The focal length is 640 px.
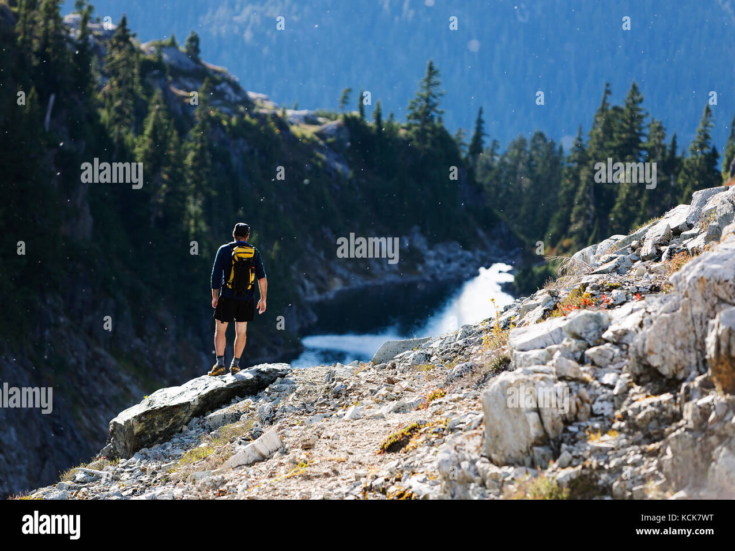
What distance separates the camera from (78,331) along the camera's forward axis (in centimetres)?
4620

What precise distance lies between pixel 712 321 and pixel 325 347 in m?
59.7

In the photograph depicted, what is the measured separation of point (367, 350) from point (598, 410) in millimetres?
55257

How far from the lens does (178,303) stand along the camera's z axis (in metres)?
59.4

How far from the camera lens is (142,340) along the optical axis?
53.0 m

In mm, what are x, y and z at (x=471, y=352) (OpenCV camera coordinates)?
(1913, 1419, 11710)

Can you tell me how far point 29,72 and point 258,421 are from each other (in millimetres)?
53036

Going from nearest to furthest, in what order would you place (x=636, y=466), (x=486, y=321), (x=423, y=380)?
(x=636, y=466) < (x=423, y=380) < (x=486, y=321)

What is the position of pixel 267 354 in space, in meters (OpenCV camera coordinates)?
(-9.83, 7.81, 62.60)

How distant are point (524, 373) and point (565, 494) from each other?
145cm

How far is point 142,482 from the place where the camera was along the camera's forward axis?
1008 cm

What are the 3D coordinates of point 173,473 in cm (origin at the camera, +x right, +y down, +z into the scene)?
(-304, 311, 997)

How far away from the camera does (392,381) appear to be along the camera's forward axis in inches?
458

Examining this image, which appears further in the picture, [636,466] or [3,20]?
[3,20]

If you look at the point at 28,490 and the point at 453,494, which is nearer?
the point at 453,494

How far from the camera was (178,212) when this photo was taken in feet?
202

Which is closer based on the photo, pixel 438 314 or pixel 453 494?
pixel 453 494

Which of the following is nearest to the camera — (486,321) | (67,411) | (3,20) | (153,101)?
(486,321)

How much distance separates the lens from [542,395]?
6.46m

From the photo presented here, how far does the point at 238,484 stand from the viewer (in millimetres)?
8376

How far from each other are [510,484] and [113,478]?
747 cm

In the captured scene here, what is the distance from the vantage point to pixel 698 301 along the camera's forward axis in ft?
20.0

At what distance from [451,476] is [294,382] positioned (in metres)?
7.03
